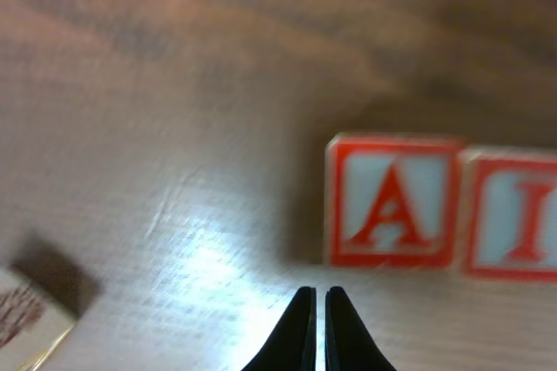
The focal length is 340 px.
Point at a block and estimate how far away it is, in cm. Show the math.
Position in the image: (534, 187)
Endpoints: (526, 281), (534, 151)
Apparent size = sqrt((534 - 526)^2 + (281 - 151)^2) = 130 px
True size: about 3.0 cm
Depth = focal length * true size / apparent size = 340 * 3.0 / 130 = 7.8 cm
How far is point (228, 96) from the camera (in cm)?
10.3
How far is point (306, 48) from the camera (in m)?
0.10
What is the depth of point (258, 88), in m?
0.10
